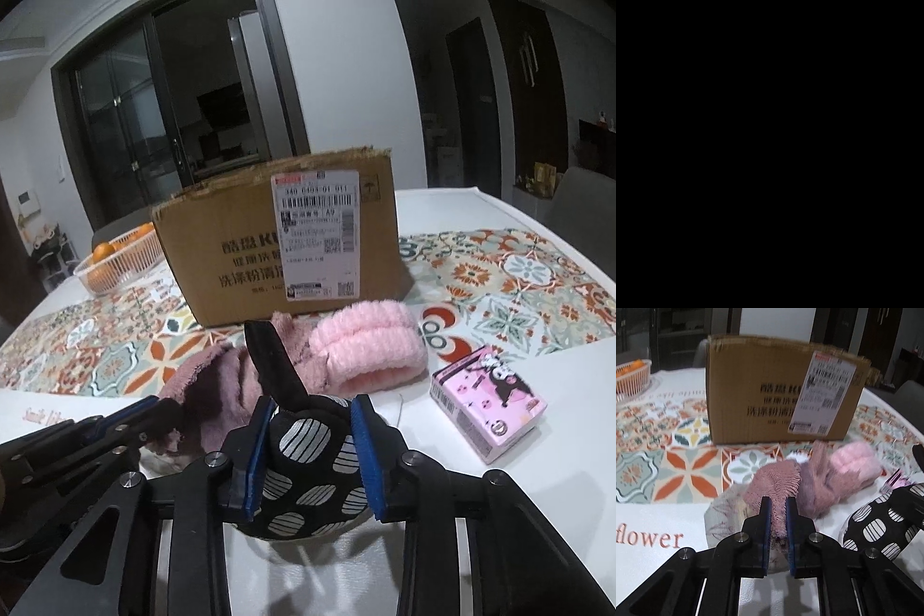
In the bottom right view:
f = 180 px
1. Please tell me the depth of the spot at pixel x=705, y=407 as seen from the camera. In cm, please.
36.0 centimeters
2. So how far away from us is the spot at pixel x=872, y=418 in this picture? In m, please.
0.426 meters
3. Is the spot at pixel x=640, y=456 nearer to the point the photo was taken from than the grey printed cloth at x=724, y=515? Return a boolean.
false
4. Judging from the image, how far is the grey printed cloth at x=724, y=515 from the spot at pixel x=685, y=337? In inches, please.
137.1 inches
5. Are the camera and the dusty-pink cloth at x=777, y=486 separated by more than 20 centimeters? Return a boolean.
false
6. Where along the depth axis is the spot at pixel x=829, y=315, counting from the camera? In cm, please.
254.7 centimeters
